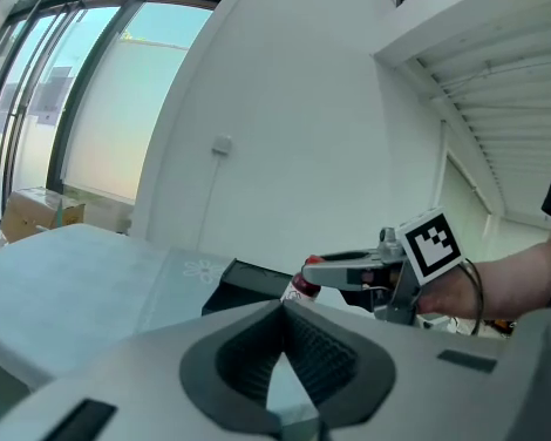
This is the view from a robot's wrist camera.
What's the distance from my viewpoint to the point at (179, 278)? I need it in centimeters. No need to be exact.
48

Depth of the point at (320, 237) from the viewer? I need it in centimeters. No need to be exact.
112

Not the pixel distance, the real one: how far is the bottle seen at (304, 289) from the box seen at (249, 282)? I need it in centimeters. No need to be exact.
27

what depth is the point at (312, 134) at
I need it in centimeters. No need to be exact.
99

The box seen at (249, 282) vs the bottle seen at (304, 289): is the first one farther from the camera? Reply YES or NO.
YES

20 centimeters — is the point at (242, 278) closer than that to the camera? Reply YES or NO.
NO

